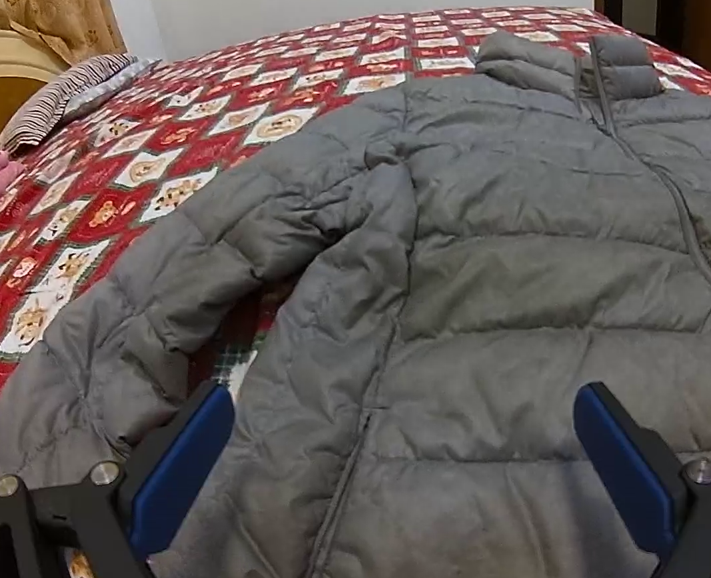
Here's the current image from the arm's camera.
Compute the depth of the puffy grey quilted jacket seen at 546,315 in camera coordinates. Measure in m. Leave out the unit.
0.150
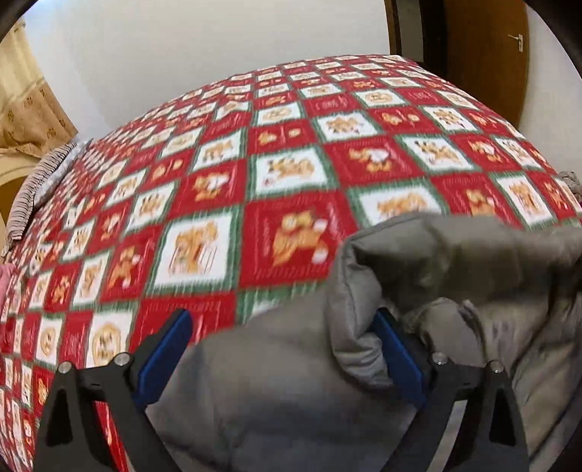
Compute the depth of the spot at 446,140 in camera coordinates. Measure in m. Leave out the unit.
0.243
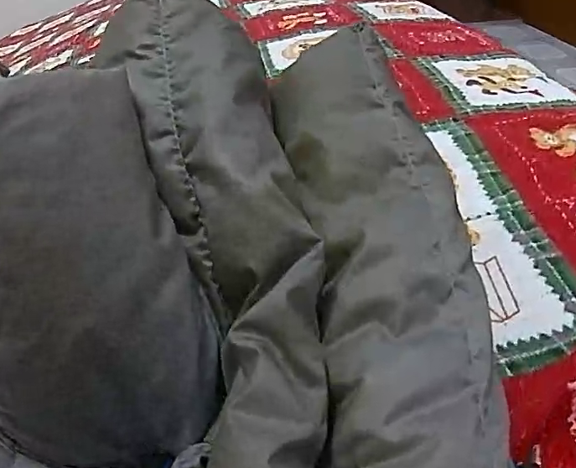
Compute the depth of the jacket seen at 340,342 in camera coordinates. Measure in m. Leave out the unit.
0.103
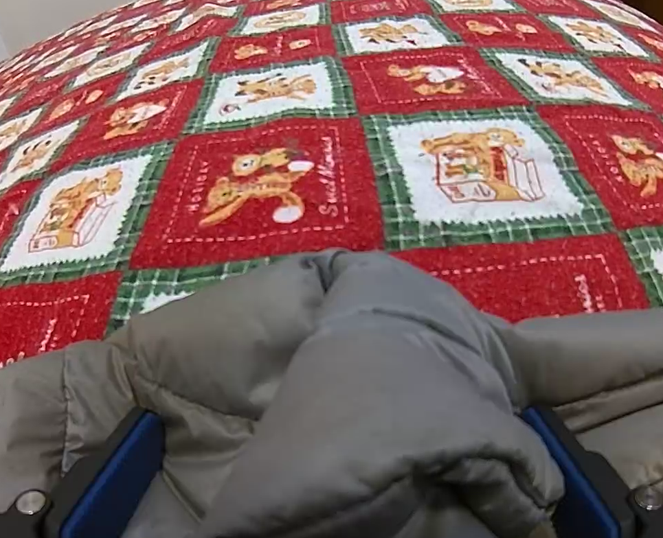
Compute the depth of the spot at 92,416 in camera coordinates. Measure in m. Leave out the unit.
0.095
